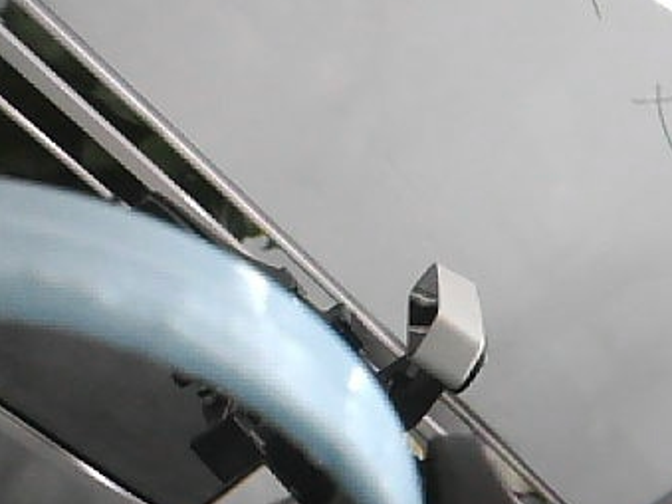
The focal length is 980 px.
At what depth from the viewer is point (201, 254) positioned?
0.089 m

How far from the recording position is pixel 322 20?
3.510 feet

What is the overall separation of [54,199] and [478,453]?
0.181 feet

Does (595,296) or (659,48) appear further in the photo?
(595,296)

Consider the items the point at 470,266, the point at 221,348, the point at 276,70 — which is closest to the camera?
the point at 221,348

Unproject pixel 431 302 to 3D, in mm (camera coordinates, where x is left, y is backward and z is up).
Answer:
(-41, -426, -22)

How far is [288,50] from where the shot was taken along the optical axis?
1082mm

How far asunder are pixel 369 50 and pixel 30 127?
376mm

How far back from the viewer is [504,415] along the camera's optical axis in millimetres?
1334

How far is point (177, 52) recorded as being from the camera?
1.075m

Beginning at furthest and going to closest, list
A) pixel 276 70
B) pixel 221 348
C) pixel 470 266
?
pixel 470 266
pixel 276 70
pixel 221 348

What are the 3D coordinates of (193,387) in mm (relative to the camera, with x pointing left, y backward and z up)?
(178, -1253, -170)

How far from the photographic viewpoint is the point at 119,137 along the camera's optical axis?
1.099m

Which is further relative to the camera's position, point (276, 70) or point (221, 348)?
point (276, 70)

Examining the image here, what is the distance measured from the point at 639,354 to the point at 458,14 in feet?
1.757

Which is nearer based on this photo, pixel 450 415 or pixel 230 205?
pixel 230 205

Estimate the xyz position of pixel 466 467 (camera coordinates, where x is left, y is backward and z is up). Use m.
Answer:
(-0.014, -0.107, -0.024)

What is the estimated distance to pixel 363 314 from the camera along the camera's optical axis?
4.062ft

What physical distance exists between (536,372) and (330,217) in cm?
36.5

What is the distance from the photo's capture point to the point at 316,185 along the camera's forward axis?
45.62 inches

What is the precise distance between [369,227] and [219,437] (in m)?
0.806

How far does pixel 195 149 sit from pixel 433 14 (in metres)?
0.307

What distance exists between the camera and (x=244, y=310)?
86mm
